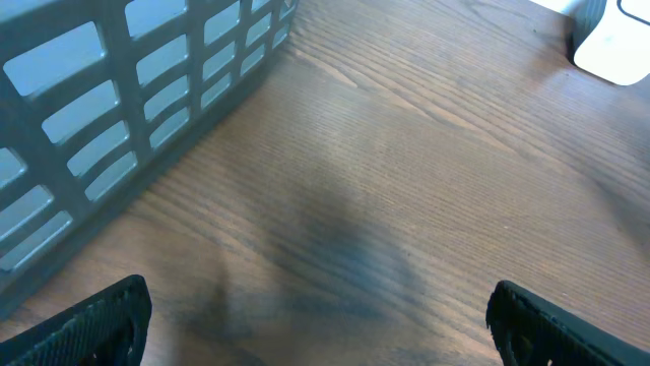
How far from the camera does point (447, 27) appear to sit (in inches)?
15.23

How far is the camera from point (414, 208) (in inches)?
9.38

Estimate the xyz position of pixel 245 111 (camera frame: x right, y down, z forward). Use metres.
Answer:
(-0.062, -0.054, 0.247)

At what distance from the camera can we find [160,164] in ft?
0.627

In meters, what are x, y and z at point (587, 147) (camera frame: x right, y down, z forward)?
(0.261, -0.036, 0.328)

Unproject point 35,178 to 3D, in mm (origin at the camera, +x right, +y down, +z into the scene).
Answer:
(-95, -2, 106)

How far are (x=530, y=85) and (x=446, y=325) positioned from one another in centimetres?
29.7

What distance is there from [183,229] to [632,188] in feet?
1.289

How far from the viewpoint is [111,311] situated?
70 millimetres

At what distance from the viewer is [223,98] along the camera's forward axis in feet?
0.700

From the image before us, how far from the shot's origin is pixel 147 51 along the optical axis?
0.120 m

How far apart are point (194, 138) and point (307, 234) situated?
0.095 meters

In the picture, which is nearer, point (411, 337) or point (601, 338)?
point (601, 338)

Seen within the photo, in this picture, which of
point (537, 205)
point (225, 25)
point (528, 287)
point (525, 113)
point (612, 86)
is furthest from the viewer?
point (612, 86)

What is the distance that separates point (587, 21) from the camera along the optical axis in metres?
0.424

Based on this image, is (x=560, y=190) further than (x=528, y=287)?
Yes

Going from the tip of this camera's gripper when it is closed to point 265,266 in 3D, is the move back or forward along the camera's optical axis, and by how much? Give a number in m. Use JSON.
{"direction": "forward", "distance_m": 0.096}

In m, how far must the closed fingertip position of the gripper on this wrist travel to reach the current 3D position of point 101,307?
0.054

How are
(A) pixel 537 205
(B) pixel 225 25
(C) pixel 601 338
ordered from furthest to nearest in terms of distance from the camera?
1. (A) pixel 537 205
2. (B) pixel 225 25
3. (C) pixel 601 338

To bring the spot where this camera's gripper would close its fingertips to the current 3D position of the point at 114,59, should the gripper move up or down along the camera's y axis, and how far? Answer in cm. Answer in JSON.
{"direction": "up", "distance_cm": 7.5}

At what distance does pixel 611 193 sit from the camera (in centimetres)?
30.0

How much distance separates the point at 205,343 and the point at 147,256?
0.056 meters

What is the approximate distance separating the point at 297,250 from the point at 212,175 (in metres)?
0.073

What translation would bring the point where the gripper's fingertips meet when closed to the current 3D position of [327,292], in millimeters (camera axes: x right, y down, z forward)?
(1, 29, 97)

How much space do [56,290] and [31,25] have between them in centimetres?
13.6

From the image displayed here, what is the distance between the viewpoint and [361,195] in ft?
0.764

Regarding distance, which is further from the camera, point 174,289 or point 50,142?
point 174,289
